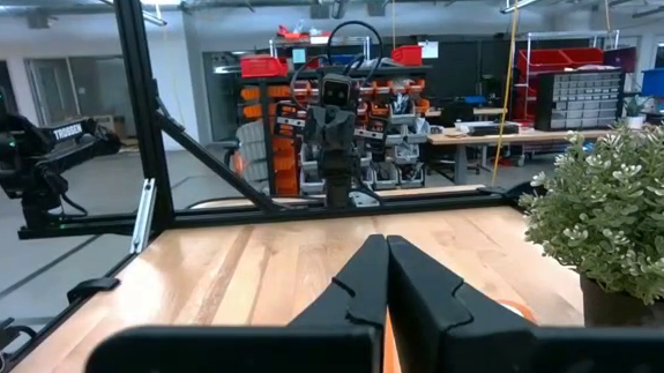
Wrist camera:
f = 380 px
The scene depth at point <245, 140> is nine feet.
Point <38, 135> has a depth from the camera of two feet.
Of point <198, 62> and point <373, 216>, the one in front from the camera's view is point <373, 216>.
From the lens, point <530, 9> is about fifteen feet away.
Seen from the camera, point <202, 8> lies further off than point <602, 60> by about four feet.
The distance separating point <373, 216> and point <602, 60> is roughly fifteen feet.
A string stretched from point <530, 9> to point <198, 62> would measure fifteen feet.
